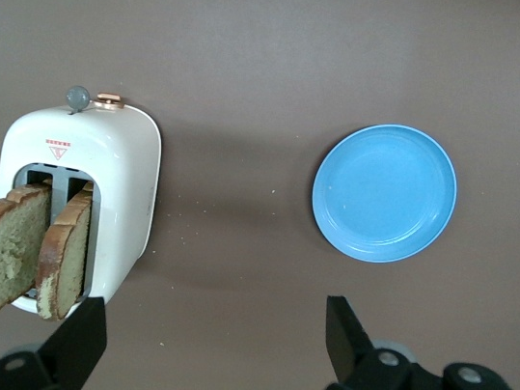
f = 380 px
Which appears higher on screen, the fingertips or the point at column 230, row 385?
In the camera image, the fingertips appear higher than the point at column 230, row 385.
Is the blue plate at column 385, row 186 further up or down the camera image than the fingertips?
The blue plate at column 385, row 186 is further up in the camera image.
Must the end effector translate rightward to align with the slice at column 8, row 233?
No
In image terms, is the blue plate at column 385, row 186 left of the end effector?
No
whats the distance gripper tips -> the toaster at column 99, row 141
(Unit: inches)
I'd put it at 10 inches.
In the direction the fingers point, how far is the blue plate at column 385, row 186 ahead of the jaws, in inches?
14 inches ahead.
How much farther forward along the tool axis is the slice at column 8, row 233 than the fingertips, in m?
Estimated 0.16 metres.
